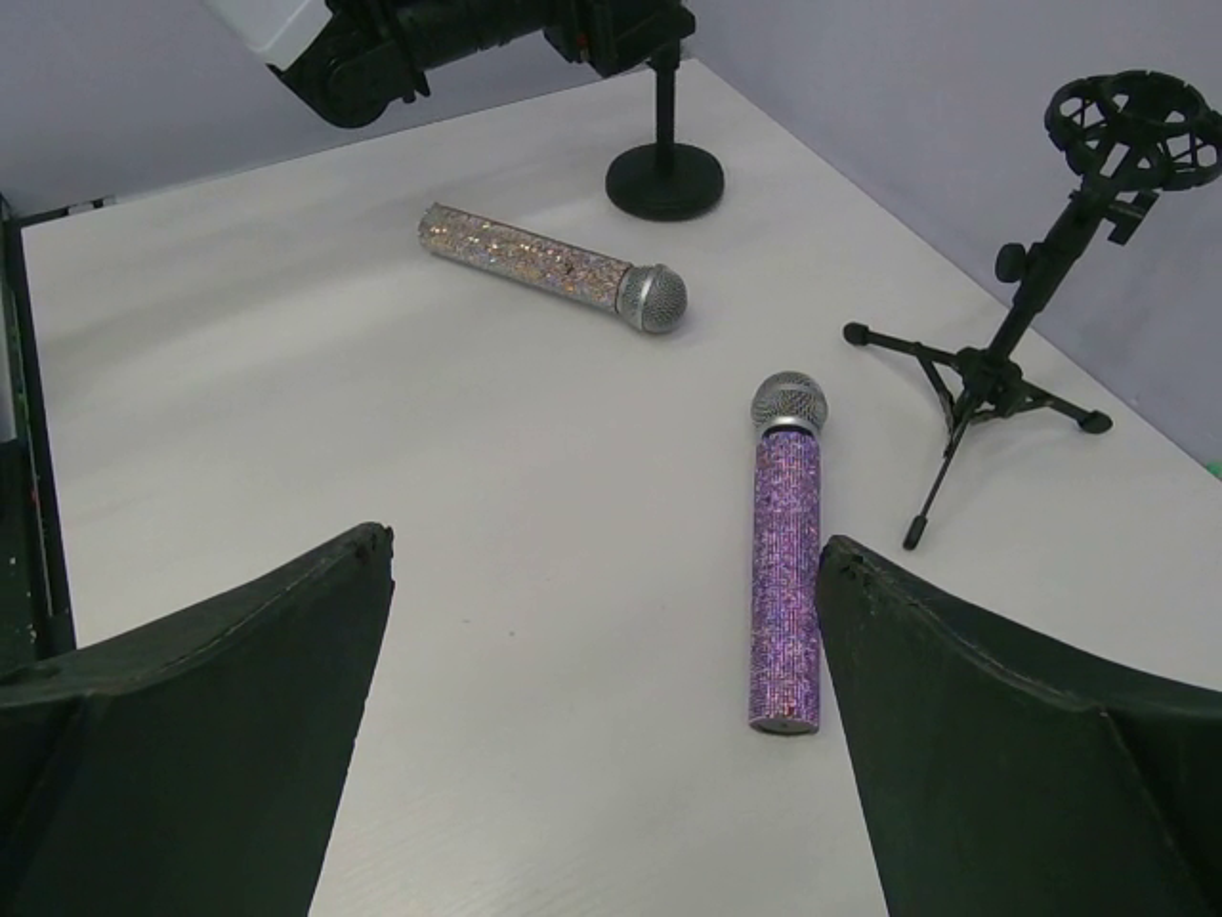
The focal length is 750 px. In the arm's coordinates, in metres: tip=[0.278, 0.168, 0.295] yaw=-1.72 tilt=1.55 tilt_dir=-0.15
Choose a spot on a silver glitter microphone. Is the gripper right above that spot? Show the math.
Silver glitter microphone: at (646, 297)
Going straight down, the gripper lands at: (582, 845)
Error right in the image ≈ 0.036 m
Error up in the image ≈ 0.354 m
Image right, in the arm's axes = (cos(yaw), sin(yaw)) = (cos(-1.72), sin(-1.72)) = (-0.149, -0.989)
Image up, in the arm's axes = (-sin(yaw), cos(yaw)) = (0.989, -0.149)
Move = error right × image right + error up × image up = 0.036 × (-0.149, -0.989) + 0.354 × (0.989, -0.149) = (0.345, -0.088) m
Target = tip + move = (0.278, 0.168) + (0.345, -0.088) = (0.623, 0.080) m
Distance to move = √(0.345² + (-0.088)²) = 0.356 m
Lined up (within 0.02 m)? 0.356 ≥ 0.02, so no
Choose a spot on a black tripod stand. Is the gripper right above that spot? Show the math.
Black tripod stand: at (1135, 132)
Going straight down, the gripper lands at: (582, 845)
Error right in the image ≈ 0.292 m
Error up in the image ≈ 0.316 m
Image right, in the arm's axes = (cos(yaw), sin(yaw)) = (cos(-1.72), sin(-1.72)) = (-0.149, -0.989)
Image up, in the arm's axes = (-sin(yaw), cos(yaw)) = (0.989, -0.149)
Move = error right × image right + error up × image up = 0.292 × (-0.149, -0.989) + 0.316 × (0.989, -0.149) = (0.269, -0.336) m
Target = tip + move = (0.278, 0.168) + (0.269, -0.336) = (0.547, -0.168) m
Distance to move = √(0.269² + (-0.336)²) = 0.430 m
Lined up (within 0.02 m)? 0.430 ≥ 0.02, so no
